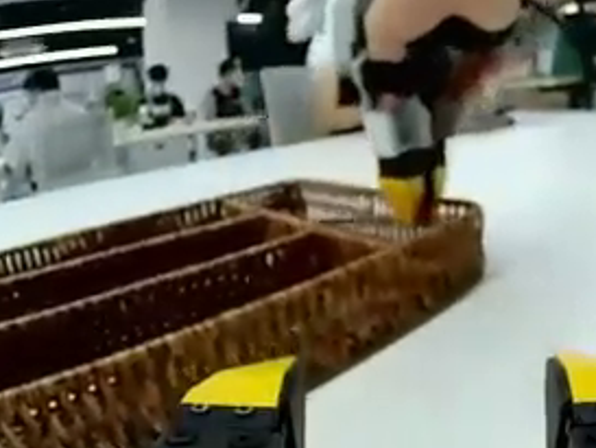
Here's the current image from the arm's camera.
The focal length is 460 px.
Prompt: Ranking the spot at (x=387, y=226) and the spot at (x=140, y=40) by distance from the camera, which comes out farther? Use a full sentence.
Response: Between the spot at (x=140, y=40) and the spot at (x=387, y=226), the one that lies farther from the camera is the spot at (x=140, y=40).

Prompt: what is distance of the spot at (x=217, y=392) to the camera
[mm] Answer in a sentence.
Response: The camera's distance to the spot at (x=217, y=392) comes out to 103 millimetres.

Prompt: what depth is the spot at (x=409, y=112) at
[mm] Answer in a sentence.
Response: The camera's distance to the spot at (x=409, y=112) comes out to 299 millimetres.

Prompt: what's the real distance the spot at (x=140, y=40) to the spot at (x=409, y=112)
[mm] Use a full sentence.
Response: distance from the spot at (x=140, y=40) to the spot at (x=409, y=112) is roughly 4917 millimetres

